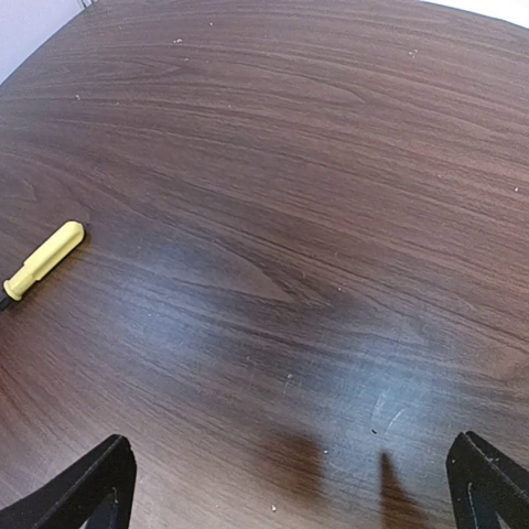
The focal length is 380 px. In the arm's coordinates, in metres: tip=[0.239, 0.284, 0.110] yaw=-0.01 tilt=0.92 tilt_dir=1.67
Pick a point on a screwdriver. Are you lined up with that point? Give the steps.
Screwdriver: pixel (58, 245)
Spot straight below the gripper: (321, 455)
Gap right in the image ≈ -0.190 m
Gap up in the image ≈ 0.138 m
Image right, in the arm's axes = (cos(yaw), sin(yaw)) = (cos(-0.01), sin(-0.01)) = (1.000, -0.010)
Image up, in the arm's axes = (-sin(yaw), cos(yaw)) = (0.010, 1.000)
Move = gap right × image right + gap up × image up = -0.190 × (1.000, -0.010) + 0.138 × (0.010, 1.000) = (-0.189, 0.140) m
Goal = tip + move = (0.239, 0.284) + (-0.189, 0.140) = (0.050, 0.424) m
Length of the move = √((-0.189)² + 0.140²) = 0.235 m
Lined up (within 0.02 m)? 0.235 ≥ 0.02, so no
